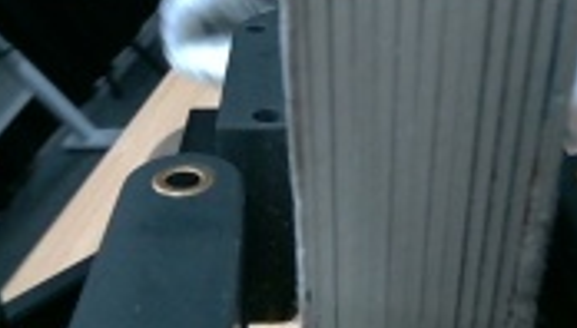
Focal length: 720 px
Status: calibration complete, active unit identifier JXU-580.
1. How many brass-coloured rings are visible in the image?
There is one brass-coloured ring visible.
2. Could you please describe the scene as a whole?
A tall grey object marked with dark vertical lines fills much of the right side, next to black gripper hardware with round holes. Behind them are a light wooden surface and a blurry white object near the top. The area at the left is dark, with a pale support visible there.
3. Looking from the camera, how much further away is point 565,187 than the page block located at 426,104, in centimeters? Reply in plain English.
Close to 2.1 cm.
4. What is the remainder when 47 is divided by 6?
The remainder is 5.
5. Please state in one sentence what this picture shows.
The picture shows a close view of a black mechanical part beside a large grey object with vertical lines, with a light wooden surface behind them.
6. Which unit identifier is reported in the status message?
The reported unit identifier is JXU-580.
